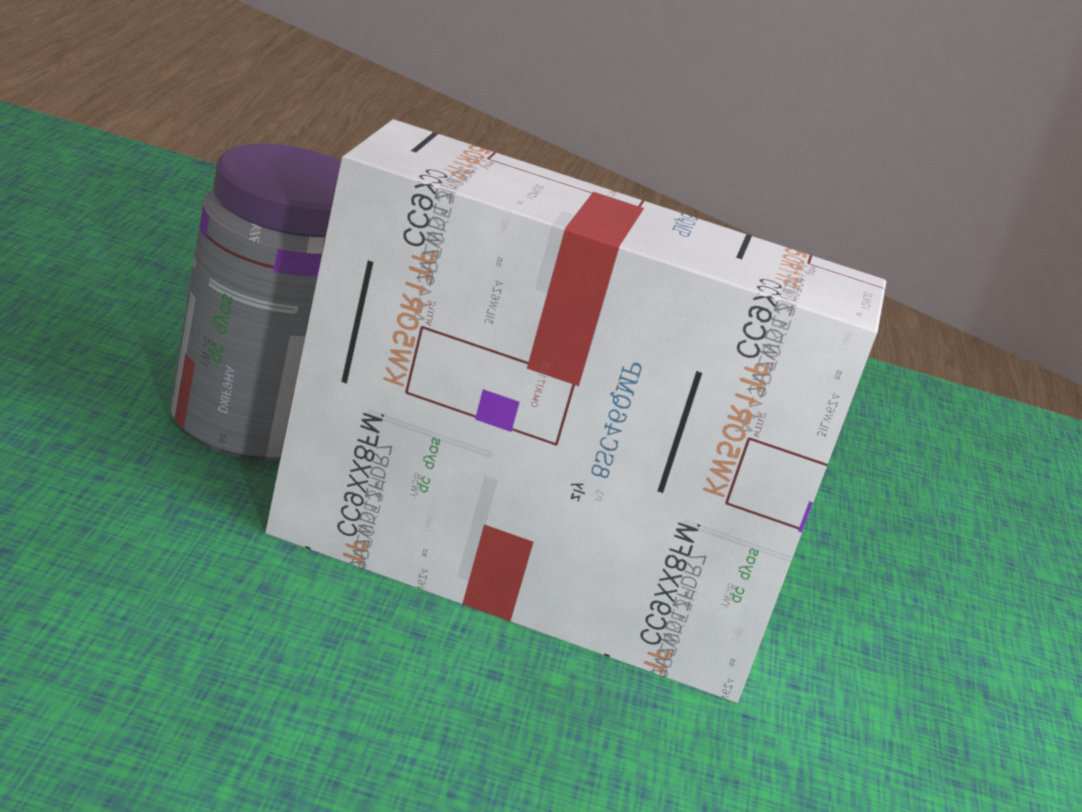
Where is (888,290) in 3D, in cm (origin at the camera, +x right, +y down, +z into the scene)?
(78.2, -26.1, 375.1)

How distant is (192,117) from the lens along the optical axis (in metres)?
3.663

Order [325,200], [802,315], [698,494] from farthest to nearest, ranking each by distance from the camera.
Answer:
1. [325,200]
2. [698,494]
3. [802,315]

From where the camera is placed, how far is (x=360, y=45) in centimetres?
436.7

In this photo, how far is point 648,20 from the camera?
3896 millimetres

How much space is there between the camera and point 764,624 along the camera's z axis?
2.087ft

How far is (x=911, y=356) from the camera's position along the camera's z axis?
3471 millimetres

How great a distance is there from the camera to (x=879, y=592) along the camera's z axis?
0.758m

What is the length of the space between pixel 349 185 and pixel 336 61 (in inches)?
149.19

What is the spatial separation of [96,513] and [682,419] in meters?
0.236

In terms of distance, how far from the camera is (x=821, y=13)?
12.022ft

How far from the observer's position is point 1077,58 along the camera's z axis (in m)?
3.397

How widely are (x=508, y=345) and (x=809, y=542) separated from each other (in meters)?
0.233

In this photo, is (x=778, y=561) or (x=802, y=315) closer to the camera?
(x=802, y=315)

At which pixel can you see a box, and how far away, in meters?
(566,403), 0.620 meters

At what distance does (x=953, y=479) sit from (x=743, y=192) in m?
3.057

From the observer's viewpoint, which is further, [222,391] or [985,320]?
[985,320]

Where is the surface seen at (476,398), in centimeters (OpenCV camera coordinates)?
(-2.4, -0.3, 62.8)
